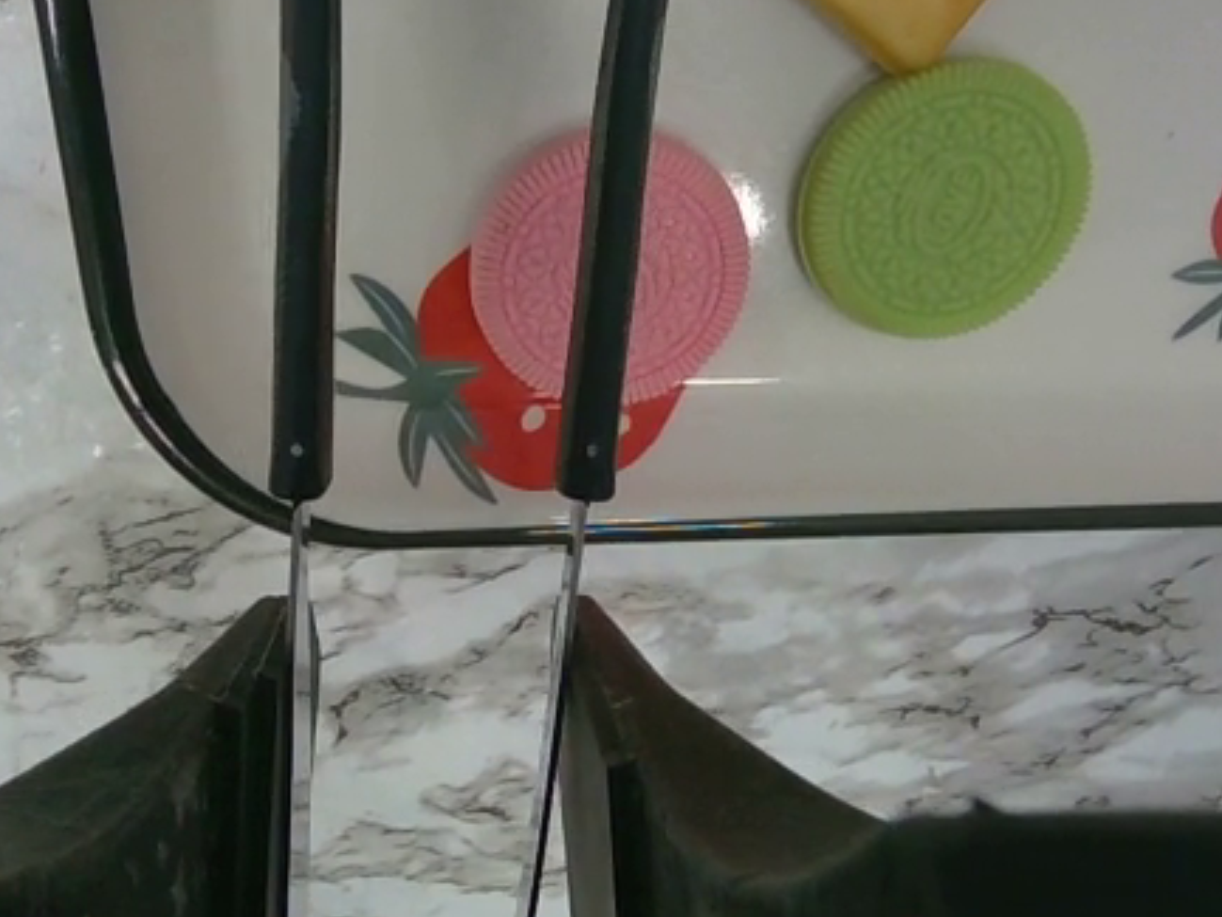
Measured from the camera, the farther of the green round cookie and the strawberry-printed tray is the strawberry-printed tray.
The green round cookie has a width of 5 cm.
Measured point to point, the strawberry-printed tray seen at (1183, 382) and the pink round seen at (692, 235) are 10 cm apart.
